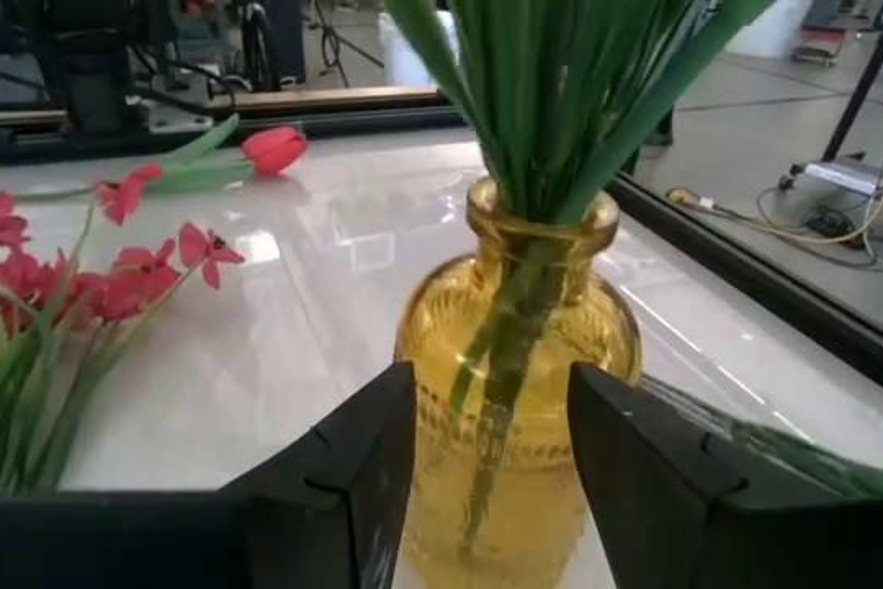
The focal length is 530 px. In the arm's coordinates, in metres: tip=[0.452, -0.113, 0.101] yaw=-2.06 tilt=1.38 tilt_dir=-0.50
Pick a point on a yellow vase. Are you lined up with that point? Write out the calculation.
Yellow vase: pixel (514, 411)
Spot straight below the gripper: (486, 445)
Gap right in the image: about 0.006 m
Gap up in the image: about 0.003 m
Image right, in the arm's axes = (cos(yaw), sin(yaw)) = (cos(-2.06), sin(-2.06)) = (-0.470, -0.883)
Image up, in the arm's axes = (-sin(yaw), cos(yaw)) = (0.883, -0.470)
Move = gap right * image right + gap up * image up = 0.006 * (-0.470, -0.883) + 0.003 * (0.883, -0.470) = (0.000, -0.007) m
Target = tip + move = (0.452, -0.113) + (0.000, -0.007) = (0.452, -0.120) m
Length of the move = sqrt(0.000^2 + (-0.007)^2) = 0.007 m
Lined up (within 0.02 m)? 0.007 < 0.02, so yes
